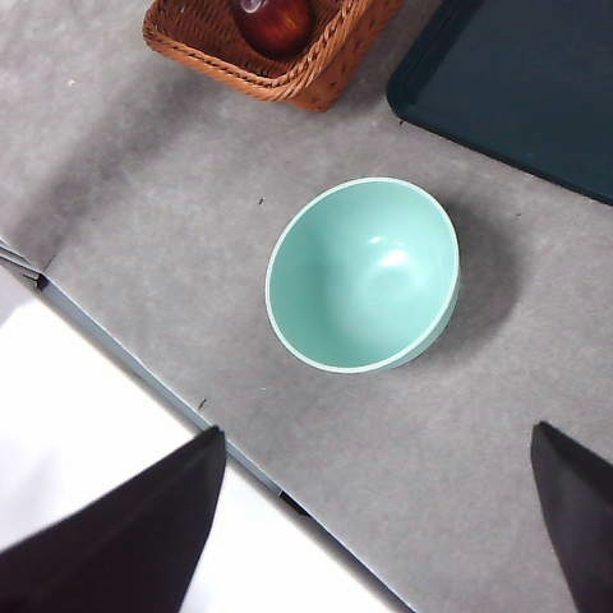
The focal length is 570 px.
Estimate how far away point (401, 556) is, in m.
0.324
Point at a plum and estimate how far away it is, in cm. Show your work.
Location: (275, 21)
Opposite edges: (239, 30), (313, 30)
Size in the image = 313 - 239 = 74 px
True size ~ 5.9 cm
Distance = focal length * true size / size in the image = 570 * 5.9 / 74 = 45.4 cm
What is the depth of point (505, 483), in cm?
31.7
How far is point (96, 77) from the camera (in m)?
0.579
